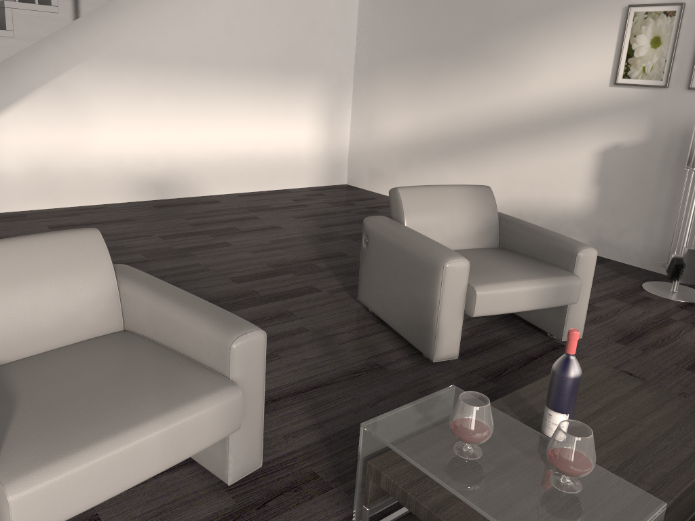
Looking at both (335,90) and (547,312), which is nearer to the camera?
(547,312)

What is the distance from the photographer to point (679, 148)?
4.33 metres

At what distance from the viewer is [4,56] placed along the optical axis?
12.6ft

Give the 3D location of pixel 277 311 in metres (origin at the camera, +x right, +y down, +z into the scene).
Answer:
(-0.39, 0.41, 3.33)

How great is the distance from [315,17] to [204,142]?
5.98 ft

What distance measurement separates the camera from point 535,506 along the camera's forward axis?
141 cm

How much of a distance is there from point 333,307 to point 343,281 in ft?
1.48

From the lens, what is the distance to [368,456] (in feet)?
5.72

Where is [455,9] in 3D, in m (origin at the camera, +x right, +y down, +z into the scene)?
(1.02, -2.16, 5.71)

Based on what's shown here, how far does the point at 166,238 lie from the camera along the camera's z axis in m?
4.55

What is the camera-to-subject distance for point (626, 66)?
178 inches

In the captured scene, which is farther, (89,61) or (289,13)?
(289,13)

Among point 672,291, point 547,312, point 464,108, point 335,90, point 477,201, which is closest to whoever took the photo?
point 547,312

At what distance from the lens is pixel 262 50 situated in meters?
6.10

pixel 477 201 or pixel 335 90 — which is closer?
pixel 477 201

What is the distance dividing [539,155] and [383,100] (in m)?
2.04

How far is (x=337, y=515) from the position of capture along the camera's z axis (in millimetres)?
1833

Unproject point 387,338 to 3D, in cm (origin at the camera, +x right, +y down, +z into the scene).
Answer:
(21, 52, 309)

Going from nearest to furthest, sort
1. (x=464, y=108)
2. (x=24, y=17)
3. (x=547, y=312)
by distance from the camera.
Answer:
(x=547, y=312)
(x=24, y=17)
(x=464, y=108)

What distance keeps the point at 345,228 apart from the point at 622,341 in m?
2.53

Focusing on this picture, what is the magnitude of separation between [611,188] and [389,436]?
379 cm

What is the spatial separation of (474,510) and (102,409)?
99cm

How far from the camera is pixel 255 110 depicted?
621 cm
